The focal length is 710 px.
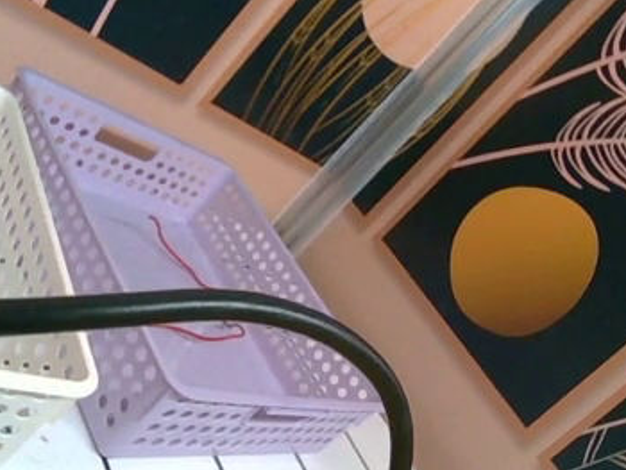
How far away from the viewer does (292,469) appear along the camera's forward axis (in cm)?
57.8

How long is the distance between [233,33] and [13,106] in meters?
0.281

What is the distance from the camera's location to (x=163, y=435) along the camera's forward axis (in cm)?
45.2

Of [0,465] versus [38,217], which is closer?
[0,465]

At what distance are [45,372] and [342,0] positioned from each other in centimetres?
54.5

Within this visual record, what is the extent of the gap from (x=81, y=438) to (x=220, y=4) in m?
0.451

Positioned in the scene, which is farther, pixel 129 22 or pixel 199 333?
pixel 129 22

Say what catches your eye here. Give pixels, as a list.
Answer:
- black cable (167, 306)

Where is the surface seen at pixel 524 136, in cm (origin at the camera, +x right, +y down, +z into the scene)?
(25.2, -11.7, 83.6)

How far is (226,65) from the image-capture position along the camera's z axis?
0.774 metres

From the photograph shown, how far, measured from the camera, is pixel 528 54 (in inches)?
33.91

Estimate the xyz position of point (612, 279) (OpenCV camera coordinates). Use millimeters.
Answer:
(320, 47, 730)

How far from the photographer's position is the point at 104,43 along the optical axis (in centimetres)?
69.3

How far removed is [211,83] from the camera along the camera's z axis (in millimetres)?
781

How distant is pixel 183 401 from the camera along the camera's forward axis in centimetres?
42.5

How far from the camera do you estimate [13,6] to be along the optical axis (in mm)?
631

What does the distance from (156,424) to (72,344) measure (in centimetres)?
8.5

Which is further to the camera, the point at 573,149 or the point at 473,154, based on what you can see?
the point at 473,154
